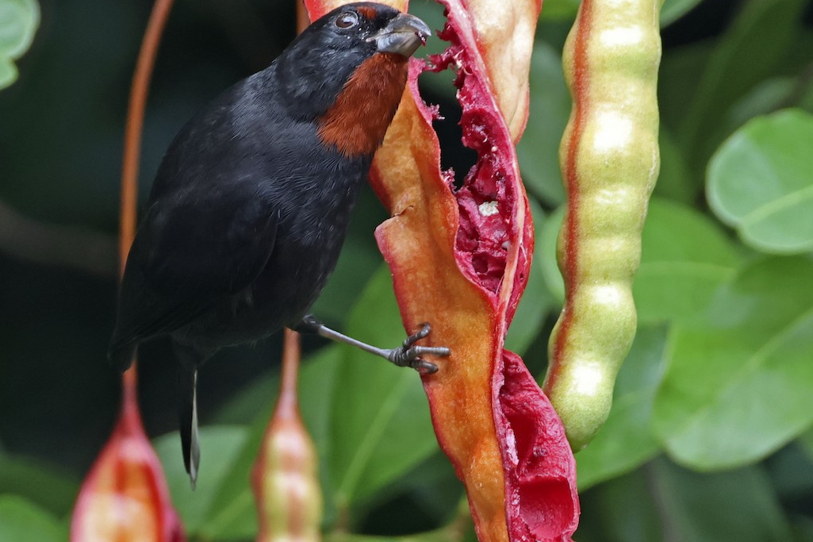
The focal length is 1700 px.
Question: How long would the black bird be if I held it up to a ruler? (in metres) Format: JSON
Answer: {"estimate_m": 0.121}

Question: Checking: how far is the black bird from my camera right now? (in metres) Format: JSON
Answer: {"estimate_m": 0.408}

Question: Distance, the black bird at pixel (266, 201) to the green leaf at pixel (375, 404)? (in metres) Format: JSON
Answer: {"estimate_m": 0.116}

